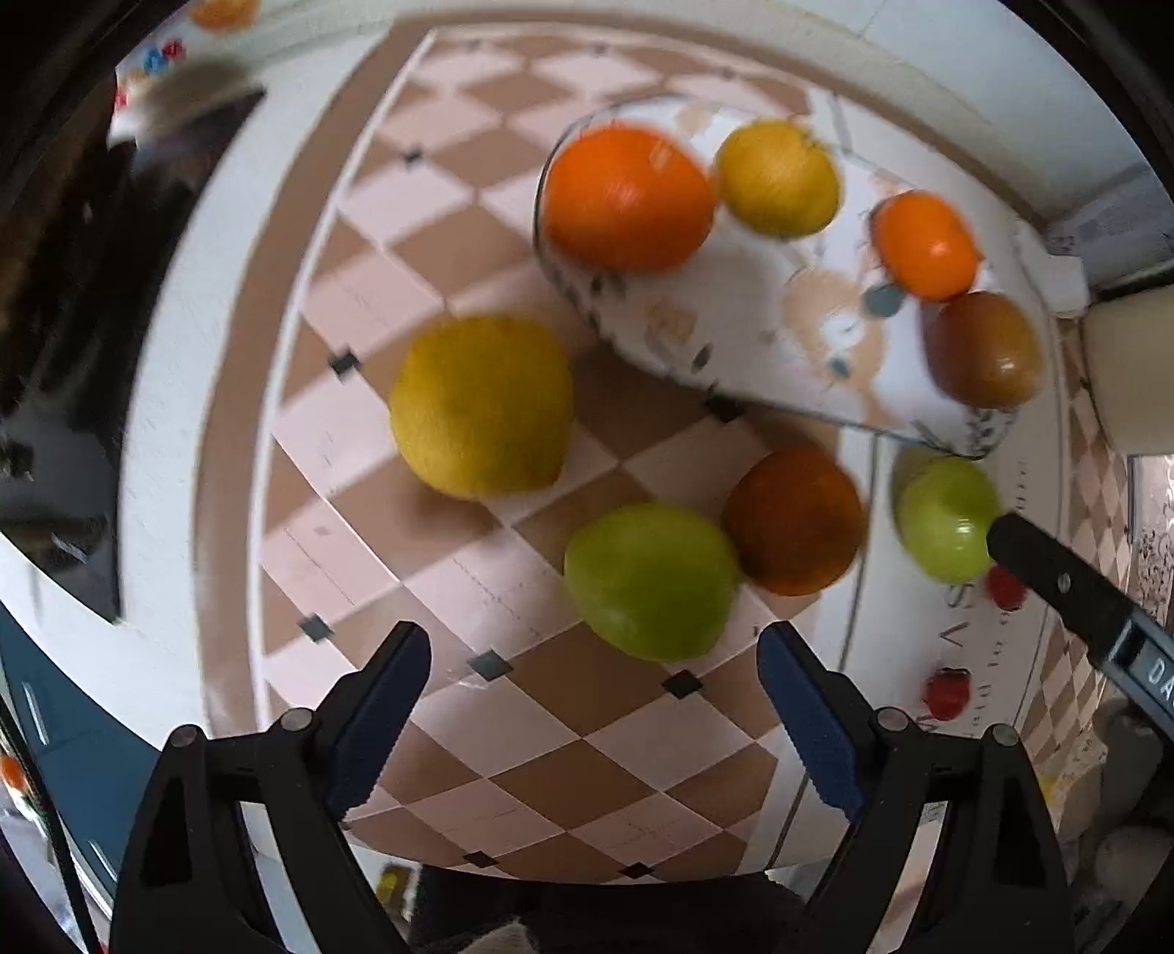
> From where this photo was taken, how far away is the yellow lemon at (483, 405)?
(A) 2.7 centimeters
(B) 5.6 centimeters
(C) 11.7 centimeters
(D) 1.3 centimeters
C
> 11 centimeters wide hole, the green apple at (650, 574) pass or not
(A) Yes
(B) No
A
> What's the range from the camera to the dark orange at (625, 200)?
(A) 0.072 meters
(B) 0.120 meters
B
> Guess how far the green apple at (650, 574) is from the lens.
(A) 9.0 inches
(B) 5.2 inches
B
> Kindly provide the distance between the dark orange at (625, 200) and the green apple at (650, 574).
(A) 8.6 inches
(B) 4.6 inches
B
